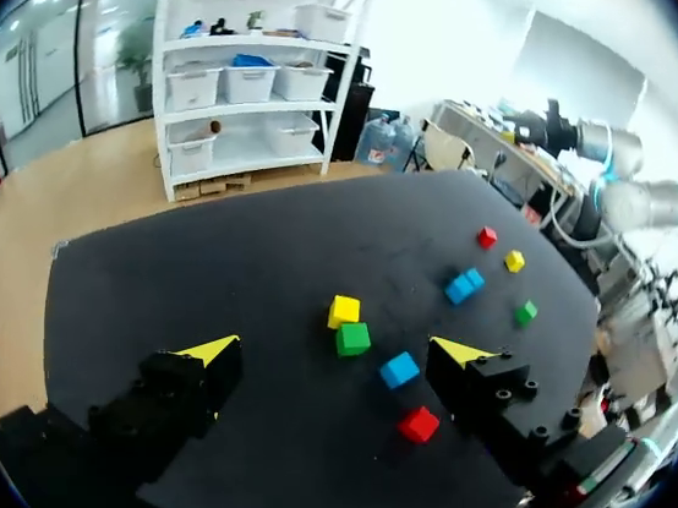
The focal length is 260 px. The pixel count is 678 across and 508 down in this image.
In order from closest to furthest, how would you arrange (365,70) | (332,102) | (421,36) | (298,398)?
(298,398)
(332,102)
(365,70)
(421,36)

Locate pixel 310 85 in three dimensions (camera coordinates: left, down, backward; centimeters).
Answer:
(17.0, -102.3, -131.4)

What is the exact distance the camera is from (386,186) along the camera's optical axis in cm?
56.3

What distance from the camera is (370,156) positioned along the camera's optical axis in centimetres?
210.0

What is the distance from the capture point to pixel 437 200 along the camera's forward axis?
586 mm

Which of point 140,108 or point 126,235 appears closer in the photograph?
point 126,235

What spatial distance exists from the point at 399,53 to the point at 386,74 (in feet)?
0.897

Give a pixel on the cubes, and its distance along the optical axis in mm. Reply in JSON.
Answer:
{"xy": [353, 337], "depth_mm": 276}

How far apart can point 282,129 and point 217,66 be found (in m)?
0.609

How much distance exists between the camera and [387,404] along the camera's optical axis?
0.256 m

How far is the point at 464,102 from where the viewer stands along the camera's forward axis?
2.396 metres

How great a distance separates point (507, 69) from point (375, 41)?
1781mm

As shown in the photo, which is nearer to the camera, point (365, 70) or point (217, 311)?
point (217, 311)

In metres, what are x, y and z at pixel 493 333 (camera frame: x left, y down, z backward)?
(-0.254, 0.132, -0.353)

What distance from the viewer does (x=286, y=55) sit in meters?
1.400

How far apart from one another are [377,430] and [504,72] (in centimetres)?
361.3

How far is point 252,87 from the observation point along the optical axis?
1141 mm

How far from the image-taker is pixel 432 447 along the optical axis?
0.224 meters
